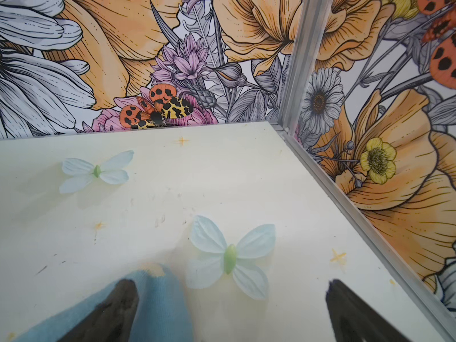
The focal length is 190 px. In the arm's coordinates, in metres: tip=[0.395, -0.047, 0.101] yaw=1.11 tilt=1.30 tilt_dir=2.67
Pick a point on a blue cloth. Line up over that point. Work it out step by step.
Blue cloth: pixel (162, 322)
Going straight down, the gripper lands at: (227, 337)
Error right in the picture: about -0.057 m
Error up in the picture: about 0.009 m
Picture right, in the arm's axes = (cos(yaw), sin(yaw)) = (cos(1.11), sin(1.11)) = (0.445, 0.896)
Picture up, in the arm's axes = (-sin(yaw), cos(yaw)) = (-0.896, 0.445)
Move = error right * picture right + error up * picture up = -0.057 * (0.445, 0.896) + 0.009 * (-0.896, 0.445) = (-0.033, -0.047) m
New position = tip + move = (0.395, -0.047) + (-0.033, -0.047) = (0.362, -0.094) m
Length of the move = sqrt((-0.033)^2 + (-0.047)^2) = 0.057 m
Lined up already (within 0.02 m)? 0.057 >= 0.02, so no
